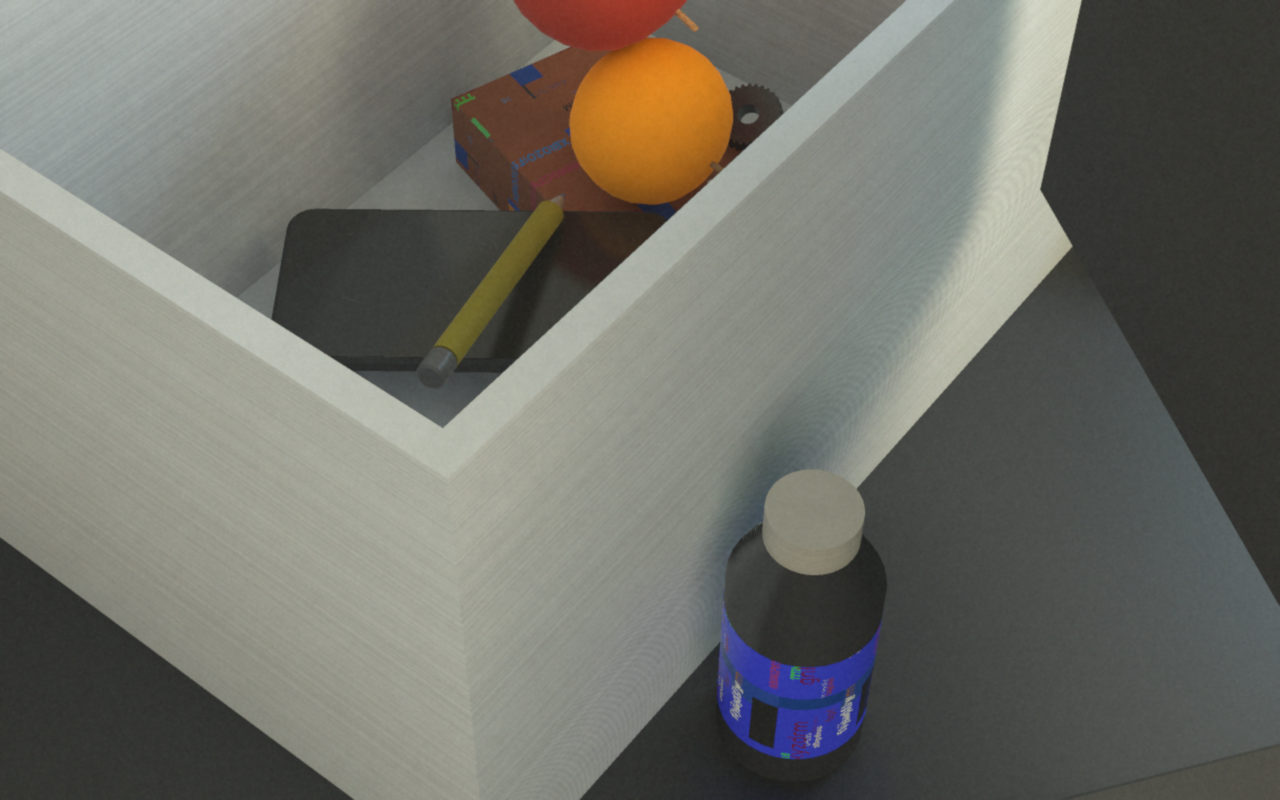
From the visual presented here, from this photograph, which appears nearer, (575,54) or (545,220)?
(545,220)

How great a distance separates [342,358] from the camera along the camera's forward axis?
76.1cm

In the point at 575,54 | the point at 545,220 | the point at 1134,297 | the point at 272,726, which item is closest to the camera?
the point at 1134,297

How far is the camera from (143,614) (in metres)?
0.702

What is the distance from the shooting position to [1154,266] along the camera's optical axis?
0.625 metres

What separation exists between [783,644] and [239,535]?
167 millimetres

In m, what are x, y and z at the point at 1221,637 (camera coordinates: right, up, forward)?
(0.206, -0.084, 0.728)

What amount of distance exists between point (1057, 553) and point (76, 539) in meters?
0.348

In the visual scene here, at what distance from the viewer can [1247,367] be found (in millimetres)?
580

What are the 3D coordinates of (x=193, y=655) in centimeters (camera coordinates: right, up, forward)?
(-15.1, -8.6, 69.5)

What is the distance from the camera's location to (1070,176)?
0.673 meters

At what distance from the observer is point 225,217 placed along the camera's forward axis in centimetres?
79.3

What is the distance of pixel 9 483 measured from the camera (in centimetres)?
70.5

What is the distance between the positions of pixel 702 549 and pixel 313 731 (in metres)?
0.139

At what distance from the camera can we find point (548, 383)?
20.15 inches

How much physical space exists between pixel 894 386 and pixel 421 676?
24.2 cm

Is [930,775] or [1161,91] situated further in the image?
[930,775]
